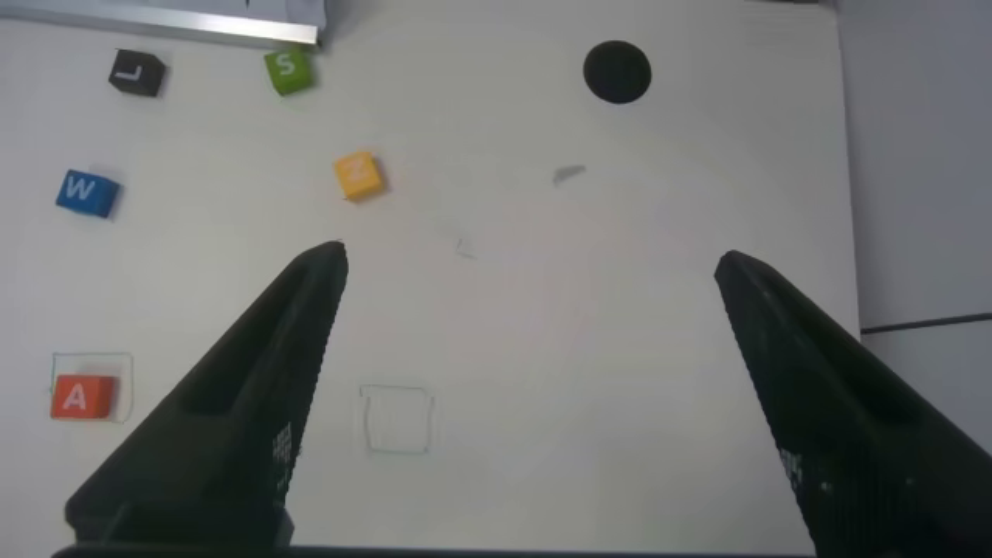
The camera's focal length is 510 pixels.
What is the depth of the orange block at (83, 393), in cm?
35.2
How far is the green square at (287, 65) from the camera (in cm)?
39.5
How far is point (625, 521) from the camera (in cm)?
36.9
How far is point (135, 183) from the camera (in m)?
0.395
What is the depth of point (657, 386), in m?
0.387
